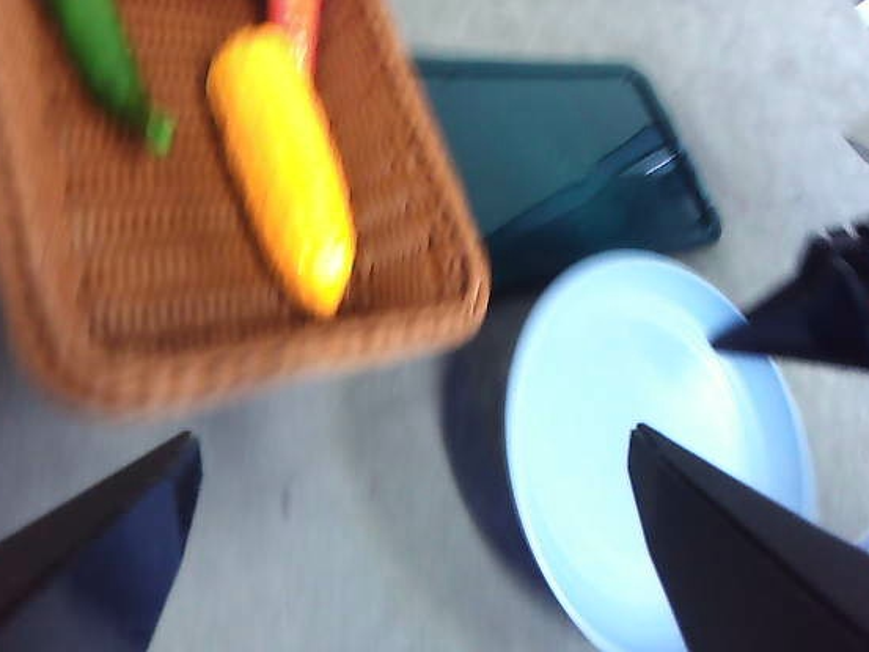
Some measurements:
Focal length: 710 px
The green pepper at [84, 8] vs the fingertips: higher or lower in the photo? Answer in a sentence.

The green pepper at [84, 8] is higher in the photo.

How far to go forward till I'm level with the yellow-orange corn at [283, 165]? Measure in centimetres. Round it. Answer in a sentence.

Along the gripper's pointing direction, the yellow-orange corn at [283, 165] lies ahead of the fingertips by 22 cm.

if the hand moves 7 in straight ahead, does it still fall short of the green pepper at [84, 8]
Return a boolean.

true

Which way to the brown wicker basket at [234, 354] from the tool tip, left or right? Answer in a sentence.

Aligning the TCP with the brown wicker basket at [234, 354] requires a shift to the left.

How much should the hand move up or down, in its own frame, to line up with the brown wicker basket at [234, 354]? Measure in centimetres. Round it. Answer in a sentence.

For the arm to point straight at the brown wicker basket at [234, 354], its up/down shift in the gripper frame is 5 cm down.

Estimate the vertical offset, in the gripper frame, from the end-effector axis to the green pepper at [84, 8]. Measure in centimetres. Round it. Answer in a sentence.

The up/down offset of the green pepper at [84, 8] from the tool axis, in the tool frame, is 7 cm up.

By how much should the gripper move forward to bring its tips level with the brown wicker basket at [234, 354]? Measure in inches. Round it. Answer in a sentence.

Ignoring sideways offset, the brown wicker basket at [234, 354] is ahead of the fingertips along the approach axis by 5 in.

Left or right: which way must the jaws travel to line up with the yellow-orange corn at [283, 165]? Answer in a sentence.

Aligning the TCP with the yellow-orange corn at [283, 165] requires a shift to the left.

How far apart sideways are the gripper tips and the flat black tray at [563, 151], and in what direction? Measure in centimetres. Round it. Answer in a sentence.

The left-right offset of the flat black tray at [563, 151] with respect to the end effector is 10 cm right.

